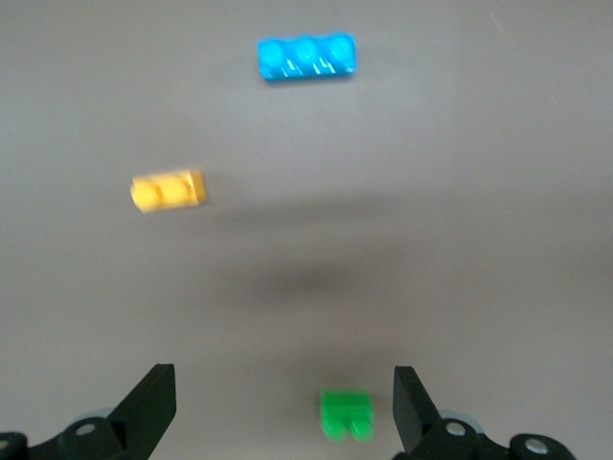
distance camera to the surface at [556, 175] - 0.420 m.
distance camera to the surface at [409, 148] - 0.412 m.
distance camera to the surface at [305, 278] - 0.451 m.
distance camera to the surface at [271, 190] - 0.424 m.
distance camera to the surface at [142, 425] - 0.120 m.
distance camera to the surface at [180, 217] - 0.432 m.
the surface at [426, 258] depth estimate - 0.445 m.
